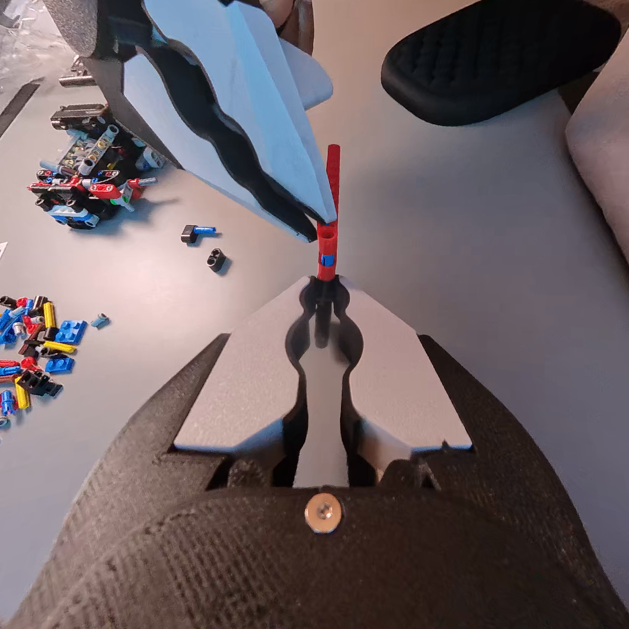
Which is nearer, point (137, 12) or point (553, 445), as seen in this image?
point (137, 12)

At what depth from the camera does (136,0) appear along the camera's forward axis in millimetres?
110

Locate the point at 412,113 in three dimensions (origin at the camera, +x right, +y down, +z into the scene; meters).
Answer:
(0.084, -0.171, 0.249)

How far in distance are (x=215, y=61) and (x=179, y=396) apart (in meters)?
0.099

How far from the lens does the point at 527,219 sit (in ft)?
0.610

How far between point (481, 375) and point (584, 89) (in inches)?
9.89

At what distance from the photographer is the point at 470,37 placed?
0.246m

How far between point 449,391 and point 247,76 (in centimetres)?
10.6

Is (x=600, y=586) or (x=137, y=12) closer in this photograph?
(x=600, y=586)

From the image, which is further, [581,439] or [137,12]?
[581,439]

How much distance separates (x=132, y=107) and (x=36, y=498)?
0.208 metres

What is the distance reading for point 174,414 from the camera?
7.2 cm

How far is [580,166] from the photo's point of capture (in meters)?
0.184

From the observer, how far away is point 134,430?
0.227 feet

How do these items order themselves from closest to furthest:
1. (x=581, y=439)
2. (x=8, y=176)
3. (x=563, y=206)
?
(x=581, y=439), (x=563, y=206), (x=8, y=176)

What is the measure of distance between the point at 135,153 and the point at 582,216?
1.177ft

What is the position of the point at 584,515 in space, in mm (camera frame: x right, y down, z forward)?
(112, 83, 123)

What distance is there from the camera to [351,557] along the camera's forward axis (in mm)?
46

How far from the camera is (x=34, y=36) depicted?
316mm

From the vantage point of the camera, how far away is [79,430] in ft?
0.612

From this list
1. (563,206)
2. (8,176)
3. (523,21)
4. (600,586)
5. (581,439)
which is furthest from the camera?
(8,176)

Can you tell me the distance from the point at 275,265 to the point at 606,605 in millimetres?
197

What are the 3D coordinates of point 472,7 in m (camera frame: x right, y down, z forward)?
(0.146, -0.283, 0.265)
